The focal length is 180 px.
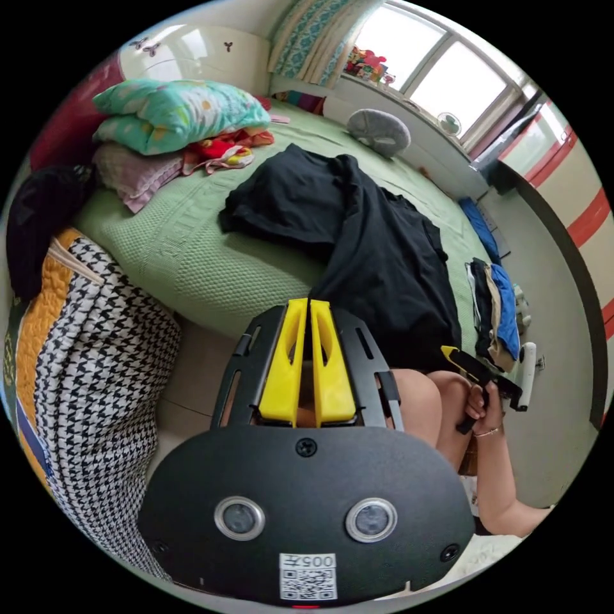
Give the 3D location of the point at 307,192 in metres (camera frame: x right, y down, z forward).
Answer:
(-0.002, -0.282, 0.374)

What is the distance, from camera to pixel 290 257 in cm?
36.5

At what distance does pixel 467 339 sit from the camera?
1.576ft

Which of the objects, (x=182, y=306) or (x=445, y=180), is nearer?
(x=182, y=306)

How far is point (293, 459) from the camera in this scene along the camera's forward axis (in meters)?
0.04

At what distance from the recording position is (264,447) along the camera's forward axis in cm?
4.7

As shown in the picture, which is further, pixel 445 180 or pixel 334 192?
pixel 445 180

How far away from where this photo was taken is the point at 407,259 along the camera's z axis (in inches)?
19.49

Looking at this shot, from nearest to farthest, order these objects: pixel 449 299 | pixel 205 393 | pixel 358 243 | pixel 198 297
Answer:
pixel 198 297 → pixel 358 243 → pixel 449 299 → pixel 205 393

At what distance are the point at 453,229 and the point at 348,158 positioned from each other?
850mm

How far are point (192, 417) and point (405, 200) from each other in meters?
1.34

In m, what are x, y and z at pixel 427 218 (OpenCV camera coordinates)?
(0.554, -0.430, 0.661)

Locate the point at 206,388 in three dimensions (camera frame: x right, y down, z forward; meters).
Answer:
(-0.454, 0.343, 0.672)

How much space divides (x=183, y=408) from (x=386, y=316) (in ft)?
2.84

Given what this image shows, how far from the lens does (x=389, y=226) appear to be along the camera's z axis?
0.51 meters

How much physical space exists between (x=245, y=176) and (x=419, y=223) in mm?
688

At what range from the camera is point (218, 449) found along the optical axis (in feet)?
0.14

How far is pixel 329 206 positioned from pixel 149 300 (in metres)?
0.52

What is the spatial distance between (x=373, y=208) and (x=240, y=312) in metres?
0.46

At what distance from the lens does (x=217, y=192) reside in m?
0.36

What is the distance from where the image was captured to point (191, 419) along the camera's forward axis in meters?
0.60

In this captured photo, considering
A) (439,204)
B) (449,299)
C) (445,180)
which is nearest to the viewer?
(449,299)

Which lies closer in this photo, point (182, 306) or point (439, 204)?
point (182, 306)
